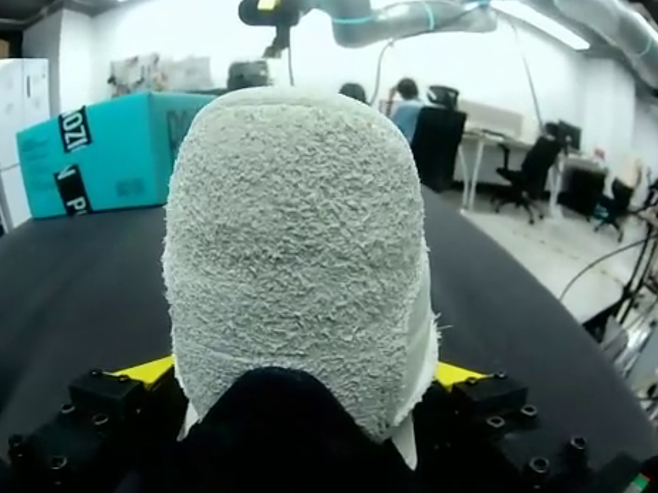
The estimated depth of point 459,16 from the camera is 542 millimetres.
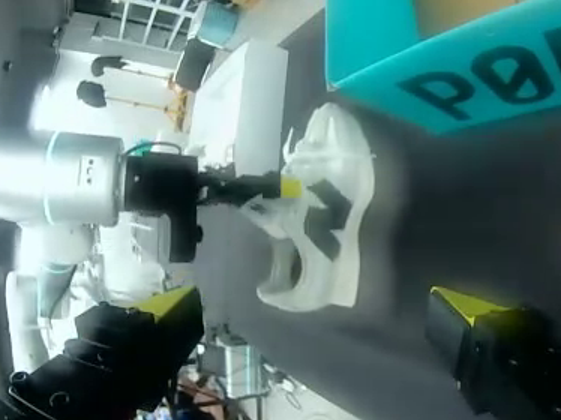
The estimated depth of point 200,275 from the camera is 1039 millimetres.
